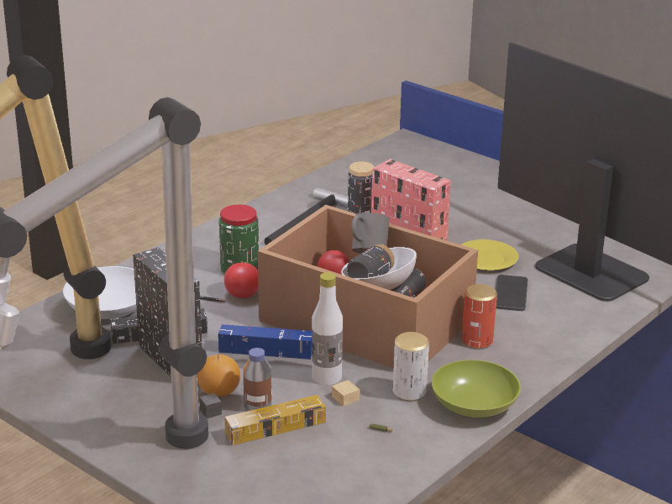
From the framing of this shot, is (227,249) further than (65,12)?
No

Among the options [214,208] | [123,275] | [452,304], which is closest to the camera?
[452,304]

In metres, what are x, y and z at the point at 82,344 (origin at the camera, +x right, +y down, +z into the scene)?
(-0.512, 0.188, 2.705)

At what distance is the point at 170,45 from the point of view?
5.50 metres

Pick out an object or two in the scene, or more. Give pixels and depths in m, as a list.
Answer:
- plate (493,254): 3.128 m
- jar (371,263): 2.725 m

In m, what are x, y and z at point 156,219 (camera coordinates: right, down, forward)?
(-0.682, -0.123, 5.082)

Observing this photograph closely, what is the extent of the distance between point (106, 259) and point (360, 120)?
1603mm

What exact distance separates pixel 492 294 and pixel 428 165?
901 millimetres

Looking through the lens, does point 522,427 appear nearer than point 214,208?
Yes

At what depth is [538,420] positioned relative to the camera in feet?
12.62

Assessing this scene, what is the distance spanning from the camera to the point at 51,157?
2.50m

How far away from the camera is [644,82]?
5.34 m

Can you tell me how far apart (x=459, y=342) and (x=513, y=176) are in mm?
531

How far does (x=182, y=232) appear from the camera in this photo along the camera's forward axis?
7.433 ft

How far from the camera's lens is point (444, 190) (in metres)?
3.01

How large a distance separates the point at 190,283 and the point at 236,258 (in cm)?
67.5

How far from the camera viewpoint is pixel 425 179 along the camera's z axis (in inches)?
119.06

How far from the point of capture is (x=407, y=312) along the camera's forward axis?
2.62 metres
